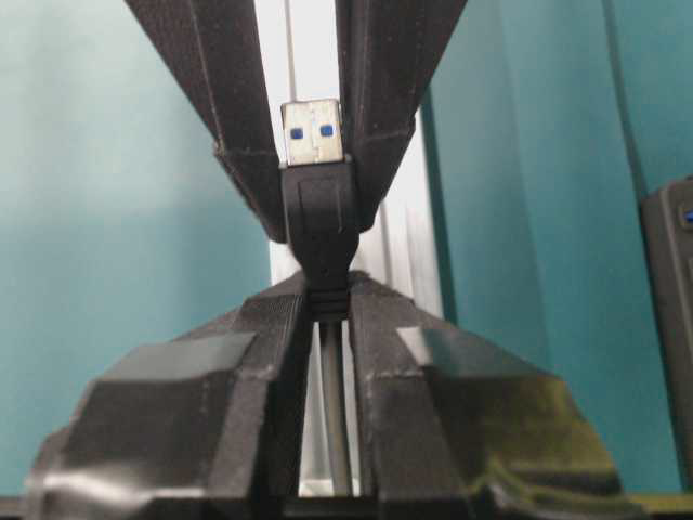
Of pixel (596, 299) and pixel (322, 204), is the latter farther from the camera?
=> No
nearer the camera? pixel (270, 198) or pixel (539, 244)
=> Pixel (270, 198)
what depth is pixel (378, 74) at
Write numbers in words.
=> Twelve centimetres
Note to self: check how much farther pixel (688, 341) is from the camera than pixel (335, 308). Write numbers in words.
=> Ten centimetres
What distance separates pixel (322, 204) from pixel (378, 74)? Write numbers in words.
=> Four centimetres
